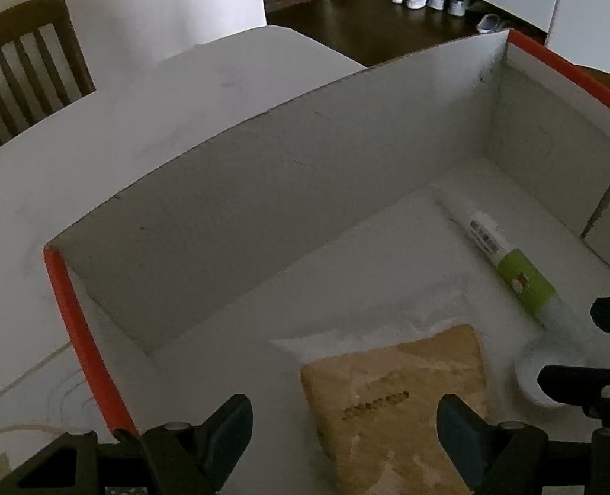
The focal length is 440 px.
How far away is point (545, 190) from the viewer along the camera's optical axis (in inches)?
10.53

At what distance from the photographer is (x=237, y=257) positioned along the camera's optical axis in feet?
0.760

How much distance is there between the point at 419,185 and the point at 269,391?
0.542 feet

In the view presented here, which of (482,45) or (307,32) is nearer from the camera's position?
(482,45)

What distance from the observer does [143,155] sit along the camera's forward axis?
0.348 m

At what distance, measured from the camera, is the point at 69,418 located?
222mm

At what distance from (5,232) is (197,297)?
0.743 feet

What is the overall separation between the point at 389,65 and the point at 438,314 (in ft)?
0.446

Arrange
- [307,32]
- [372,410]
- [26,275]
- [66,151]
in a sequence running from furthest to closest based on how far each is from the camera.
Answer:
[307,32] → [66,151] → [26,275] → [372,410]

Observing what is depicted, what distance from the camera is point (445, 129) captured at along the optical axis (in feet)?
0.868

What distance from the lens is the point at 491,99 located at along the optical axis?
0.267 meters

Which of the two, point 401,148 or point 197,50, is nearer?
point 401,148

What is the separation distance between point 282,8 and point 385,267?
2.366 meters

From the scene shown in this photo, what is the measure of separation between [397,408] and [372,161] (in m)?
0.141

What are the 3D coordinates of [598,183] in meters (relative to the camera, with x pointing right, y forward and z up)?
(0.175, 0.223, 0.043)

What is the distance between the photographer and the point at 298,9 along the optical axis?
7.142 ft

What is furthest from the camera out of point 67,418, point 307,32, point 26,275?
point 307,32

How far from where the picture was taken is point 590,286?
236 millimetres

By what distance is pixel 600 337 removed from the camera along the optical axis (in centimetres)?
21.3

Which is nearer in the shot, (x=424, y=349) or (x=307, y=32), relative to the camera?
(x=424, y=349)

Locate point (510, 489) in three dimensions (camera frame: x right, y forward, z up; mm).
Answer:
(37, 66, -44)

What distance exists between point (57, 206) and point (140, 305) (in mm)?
184

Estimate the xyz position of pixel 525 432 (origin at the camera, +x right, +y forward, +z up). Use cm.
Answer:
(5.5, 9.4, -4.6)
